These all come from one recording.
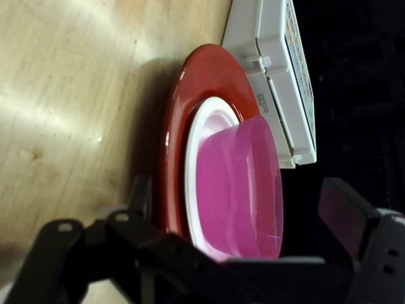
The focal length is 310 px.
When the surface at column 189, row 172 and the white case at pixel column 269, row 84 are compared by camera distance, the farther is the white case at pixel column 269, row 84.
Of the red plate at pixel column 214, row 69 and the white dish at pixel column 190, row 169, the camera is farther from the red plate.
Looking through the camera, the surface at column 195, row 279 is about 8 centimetres away.
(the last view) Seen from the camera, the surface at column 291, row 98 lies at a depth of 36 centimetres.
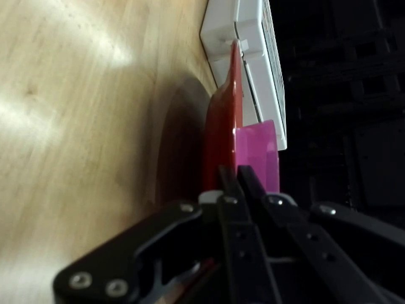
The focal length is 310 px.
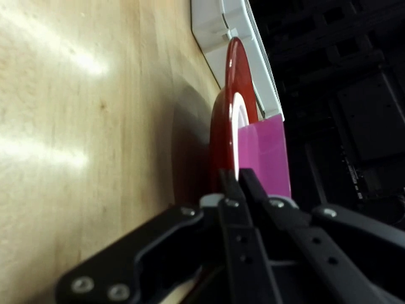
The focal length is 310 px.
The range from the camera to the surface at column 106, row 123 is 15 centimetres.
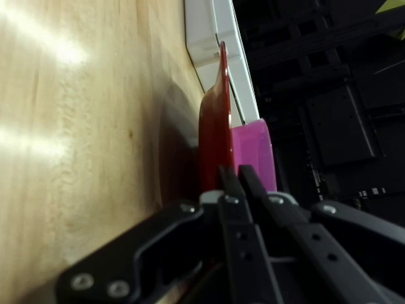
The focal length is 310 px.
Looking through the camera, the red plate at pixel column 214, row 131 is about 20 centimetres away.
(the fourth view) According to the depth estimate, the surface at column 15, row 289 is 8 centimetres from the camera.
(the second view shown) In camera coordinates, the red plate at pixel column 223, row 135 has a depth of 19 centimetres.
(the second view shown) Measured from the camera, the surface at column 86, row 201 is 14 centimetres away.
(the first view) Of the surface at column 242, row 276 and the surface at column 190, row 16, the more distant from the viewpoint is the surface at column 190, row 16.
